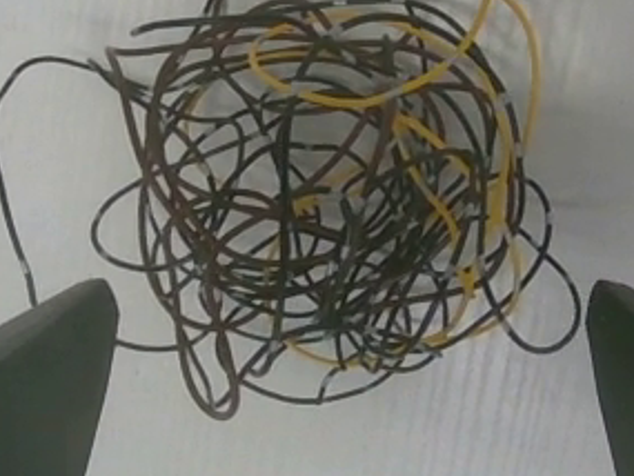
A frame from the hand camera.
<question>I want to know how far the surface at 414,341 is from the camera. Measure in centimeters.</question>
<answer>21.9 centimeters</answer>
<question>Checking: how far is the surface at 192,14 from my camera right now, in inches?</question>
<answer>9.2 inches</answer>
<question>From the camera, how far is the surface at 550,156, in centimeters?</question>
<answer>21.2 centimeters</answer>
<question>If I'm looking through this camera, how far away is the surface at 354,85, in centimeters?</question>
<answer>21.6 centimeters</answer>
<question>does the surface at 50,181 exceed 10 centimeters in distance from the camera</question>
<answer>Yes</answer>
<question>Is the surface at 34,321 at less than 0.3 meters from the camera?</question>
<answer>Yes</answer>
